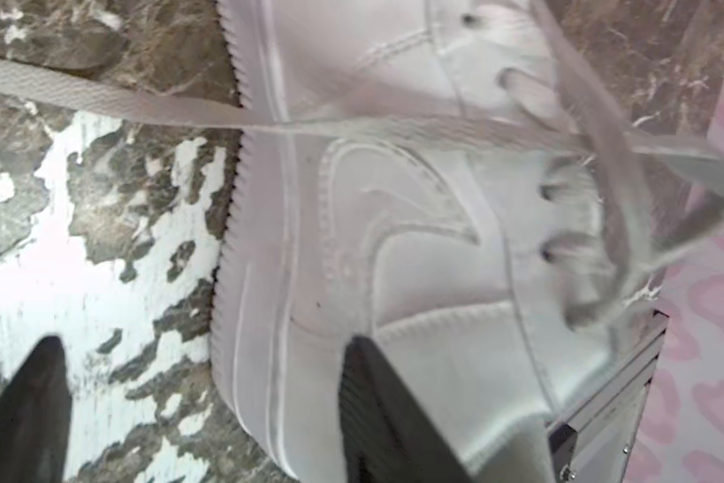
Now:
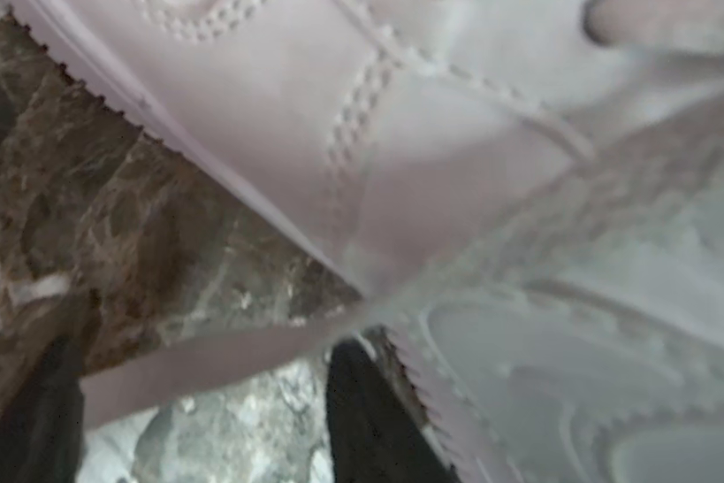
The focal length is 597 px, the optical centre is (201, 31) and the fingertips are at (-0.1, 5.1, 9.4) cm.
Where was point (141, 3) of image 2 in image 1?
out of view
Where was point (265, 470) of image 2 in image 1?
[140, 202]
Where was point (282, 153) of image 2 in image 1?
[335, 41]
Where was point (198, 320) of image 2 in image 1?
[167, 96]
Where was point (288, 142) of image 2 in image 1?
[344, 39]
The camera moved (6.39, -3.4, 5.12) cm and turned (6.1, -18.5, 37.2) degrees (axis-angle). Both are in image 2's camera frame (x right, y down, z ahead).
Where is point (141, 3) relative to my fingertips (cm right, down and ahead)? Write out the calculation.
In image 1: out of view, so can't triangulate
Depth by eye ≈ 8.0 cm
Right of the camera = (x − centre x) × depth / focal length = (141 − 201) × 8.0 / 597 = -0.8 cm
Down from the camera = (y − centre y) × depth / focal length = (3 − 31) × 8.0 / 597 = -0.4 cm
From the fingertips = (right, down, depth) − fingertips = (-0.8, -0.4, 8.0) − (-0.1, 5.1, 9.4) = (-0.7, -5.5, -1.4) cm
If I closed now, would that point be between the fingertips? no
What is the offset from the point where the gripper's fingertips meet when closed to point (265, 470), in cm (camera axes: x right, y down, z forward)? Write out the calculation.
In image 1: (140, 202)
Lens distortion: small
With the camera's turn undone = (140, 202) rotated by (-6.1, 18.5, -37.2) degrees = (473, 218)
Disparity in y = 218 − 470 = -252 px
Pixels from centre = 218 − 31 = 187 px
Depth = (focal length × move down − pixels from centre × move ahead) / disparity = (597 × (-3.4) − 187 × 5.12) / (-252) = (-2029.8 − 957.44) / (-252) = -2987.24 / (-252) = 11.9 cm
Right of the camera ≈ 1.3 cm
Down from the camera ≈ 8.2 cm
From the fingertips = (right, down, depth) − fingertips = (1.3, 8.2, 11.9) − (-0.1, 5.1, 9.4) = (1.4, 3.1, 2.5) cm
If I closed now, would that point be between the fingertips? no
